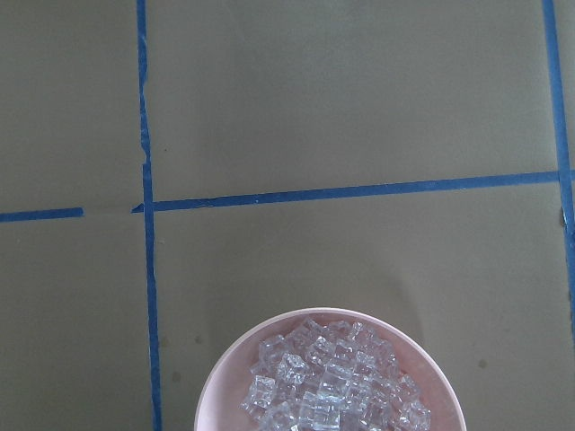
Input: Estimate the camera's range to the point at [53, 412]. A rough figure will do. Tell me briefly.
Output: Approximately 17 inches.
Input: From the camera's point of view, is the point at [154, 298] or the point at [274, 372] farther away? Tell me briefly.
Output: Probably the point at [154, 298].
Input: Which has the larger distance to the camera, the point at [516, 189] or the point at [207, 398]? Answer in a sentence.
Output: The farther one is the point at [516, 189].
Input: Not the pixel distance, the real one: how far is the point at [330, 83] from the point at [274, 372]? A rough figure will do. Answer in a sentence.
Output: I'd say 11 inches.
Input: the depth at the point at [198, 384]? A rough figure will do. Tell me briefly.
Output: 16 inches or so.
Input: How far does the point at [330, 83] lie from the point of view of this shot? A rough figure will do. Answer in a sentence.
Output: The point at [330, 83] sits about 16 inches away.
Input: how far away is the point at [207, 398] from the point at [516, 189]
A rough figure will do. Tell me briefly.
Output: About 13 inches.
